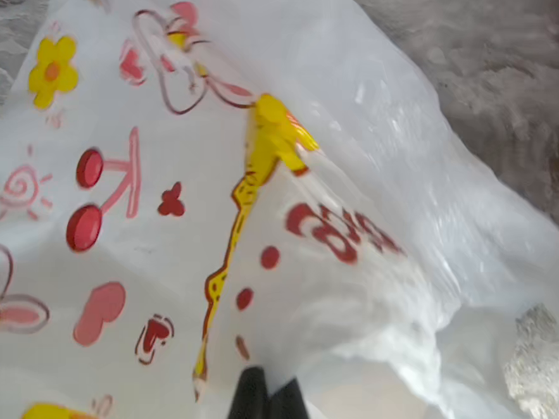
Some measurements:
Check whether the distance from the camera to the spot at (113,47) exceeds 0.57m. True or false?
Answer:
false
